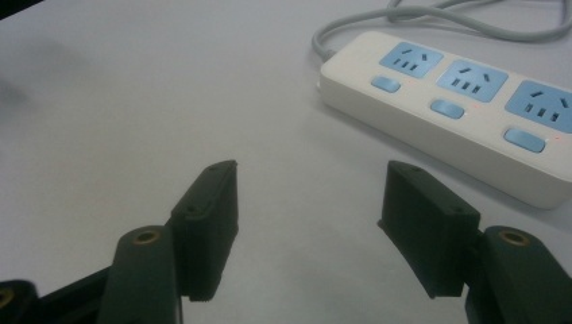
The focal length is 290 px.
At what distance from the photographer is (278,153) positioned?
211 millimetres

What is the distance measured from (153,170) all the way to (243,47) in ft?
0.523

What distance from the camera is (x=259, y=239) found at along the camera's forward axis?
6.80 inches

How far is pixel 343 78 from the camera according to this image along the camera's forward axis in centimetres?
20.5

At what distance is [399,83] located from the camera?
0.641ft

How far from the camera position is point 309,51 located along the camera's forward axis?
0.281m

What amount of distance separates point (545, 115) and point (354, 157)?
0.355 ft

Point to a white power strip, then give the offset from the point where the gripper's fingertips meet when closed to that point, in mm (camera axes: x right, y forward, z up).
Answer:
(466, 135), offset (92, 51, 21)

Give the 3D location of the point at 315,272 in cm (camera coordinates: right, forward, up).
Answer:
(1.6, 15.7, -5.9)

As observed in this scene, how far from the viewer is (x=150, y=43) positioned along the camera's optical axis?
1.082 ft

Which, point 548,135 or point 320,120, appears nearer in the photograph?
point 548,135

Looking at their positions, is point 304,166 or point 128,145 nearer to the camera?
point 304,166

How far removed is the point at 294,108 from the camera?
0.775 feet

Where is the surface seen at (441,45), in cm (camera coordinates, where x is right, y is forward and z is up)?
(14.1, 26.3, 10.5)

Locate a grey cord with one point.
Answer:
(429, 11)

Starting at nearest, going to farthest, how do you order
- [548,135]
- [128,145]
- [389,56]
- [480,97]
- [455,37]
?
[548,135] < [480,97] < [389,56] < [128,145] < [455,37]

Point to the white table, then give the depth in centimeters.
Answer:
(135, 122), 25.1 centimeters

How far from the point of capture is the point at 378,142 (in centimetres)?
20.5

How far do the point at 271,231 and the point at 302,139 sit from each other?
0.074 metres

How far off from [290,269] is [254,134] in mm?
106
